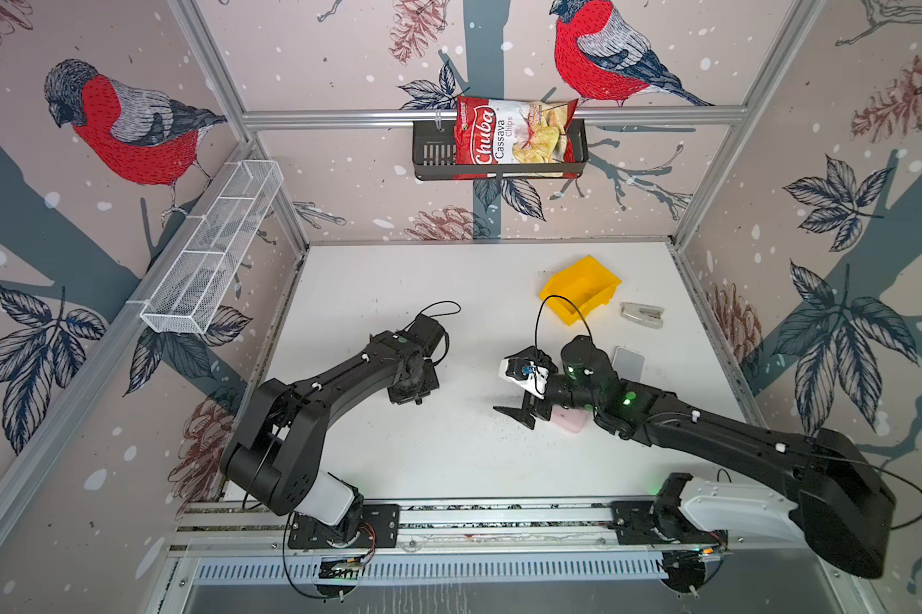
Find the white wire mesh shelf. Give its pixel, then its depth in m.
(188, 300), 0.709 m
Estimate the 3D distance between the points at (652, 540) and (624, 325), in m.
0.486
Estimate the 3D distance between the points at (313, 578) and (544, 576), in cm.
41.1
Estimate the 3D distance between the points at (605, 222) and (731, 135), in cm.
38.2
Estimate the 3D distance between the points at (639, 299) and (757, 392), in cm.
34.2
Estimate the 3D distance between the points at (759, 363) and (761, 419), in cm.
13.1
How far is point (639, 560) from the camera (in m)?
0.716
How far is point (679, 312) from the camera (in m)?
1.074
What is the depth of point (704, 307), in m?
1.136
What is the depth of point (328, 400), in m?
0.482
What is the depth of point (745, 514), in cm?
51.5
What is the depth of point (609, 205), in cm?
118.8
